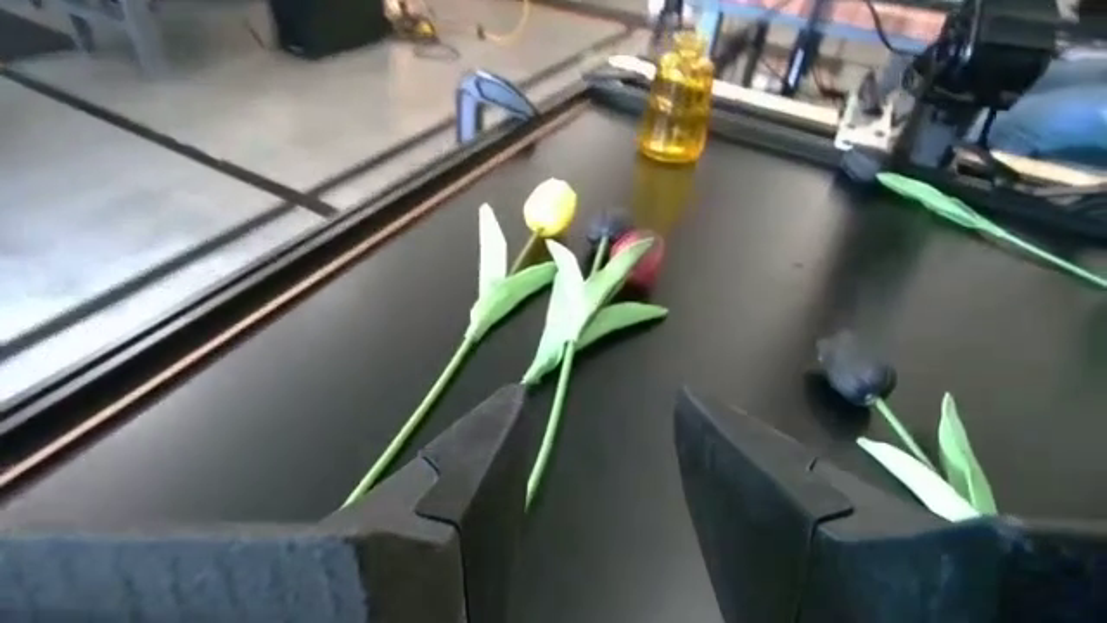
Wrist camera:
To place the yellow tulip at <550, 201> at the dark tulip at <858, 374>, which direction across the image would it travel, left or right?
Right
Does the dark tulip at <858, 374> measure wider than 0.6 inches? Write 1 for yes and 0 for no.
1
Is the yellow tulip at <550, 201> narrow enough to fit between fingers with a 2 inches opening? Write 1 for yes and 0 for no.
1
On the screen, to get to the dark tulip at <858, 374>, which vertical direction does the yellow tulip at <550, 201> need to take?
Down
